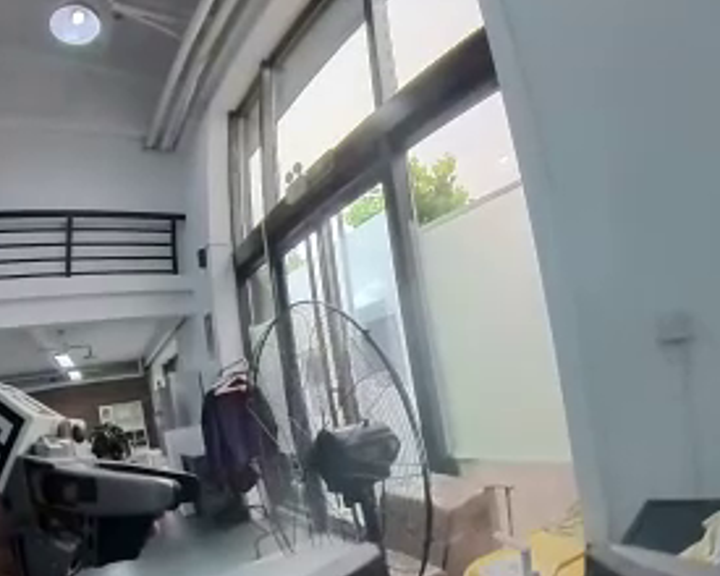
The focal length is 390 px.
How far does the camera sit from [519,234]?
160.7 centimetres

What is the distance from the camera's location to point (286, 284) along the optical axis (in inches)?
135.98

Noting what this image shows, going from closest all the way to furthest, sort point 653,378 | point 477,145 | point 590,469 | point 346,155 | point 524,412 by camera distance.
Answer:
1. point 653,378
2. point 590,469
3. point 524,412
4. point 477,145
5. point 346,155

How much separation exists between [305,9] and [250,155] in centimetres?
155.6

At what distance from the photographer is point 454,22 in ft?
6.61

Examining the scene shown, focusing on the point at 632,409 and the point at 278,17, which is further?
the point at 278,17

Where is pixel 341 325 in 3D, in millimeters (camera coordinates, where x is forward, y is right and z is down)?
(2662, -125, 248)

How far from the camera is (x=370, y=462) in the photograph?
925mm

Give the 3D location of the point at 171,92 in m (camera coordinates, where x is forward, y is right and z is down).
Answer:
(4.404, -2.182, -2.193)

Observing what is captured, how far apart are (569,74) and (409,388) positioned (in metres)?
1.69

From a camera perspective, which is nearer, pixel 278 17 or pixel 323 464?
pixel 323 464

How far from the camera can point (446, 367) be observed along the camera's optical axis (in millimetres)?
1971

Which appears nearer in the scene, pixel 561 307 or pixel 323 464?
pixel 323 464

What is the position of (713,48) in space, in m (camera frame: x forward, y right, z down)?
(0.733, 0.879, -0.712)

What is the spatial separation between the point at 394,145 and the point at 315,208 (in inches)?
33.67

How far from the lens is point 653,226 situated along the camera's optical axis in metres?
0.88

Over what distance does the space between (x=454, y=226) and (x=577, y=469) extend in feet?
4.25

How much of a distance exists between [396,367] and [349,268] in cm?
79.0

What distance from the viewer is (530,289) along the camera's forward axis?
154.8 centimetres

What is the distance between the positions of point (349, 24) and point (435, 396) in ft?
9.22

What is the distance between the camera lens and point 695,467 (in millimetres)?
721

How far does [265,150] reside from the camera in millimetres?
3806

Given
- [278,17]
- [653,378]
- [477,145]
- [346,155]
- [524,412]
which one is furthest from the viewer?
[278,17]
